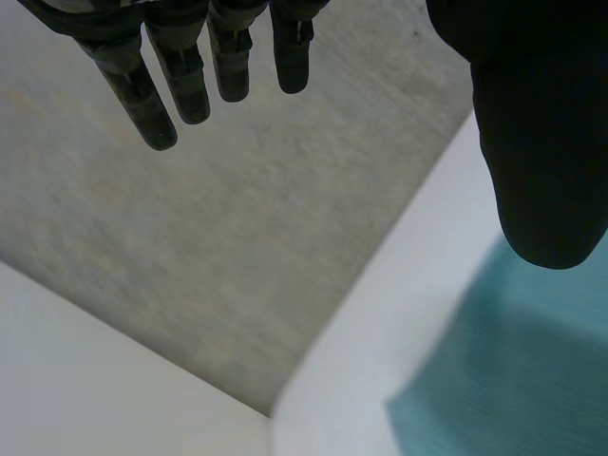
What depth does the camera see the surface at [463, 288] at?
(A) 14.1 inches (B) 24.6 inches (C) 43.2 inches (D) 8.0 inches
A
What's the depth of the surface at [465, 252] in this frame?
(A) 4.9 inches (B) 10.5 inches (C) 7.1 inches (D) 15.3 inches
D
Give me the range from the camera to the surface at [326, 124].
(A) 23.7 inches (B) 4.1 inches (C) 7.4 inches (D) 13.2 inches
A
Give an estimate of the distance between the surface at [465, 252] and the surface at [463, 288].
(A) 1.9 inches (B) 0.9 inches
A
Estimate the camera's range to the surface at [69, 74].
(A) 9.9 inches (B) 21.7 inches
B
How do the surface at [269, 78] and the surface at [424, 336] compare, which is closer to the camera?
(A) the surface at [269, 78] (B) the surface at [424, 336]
B
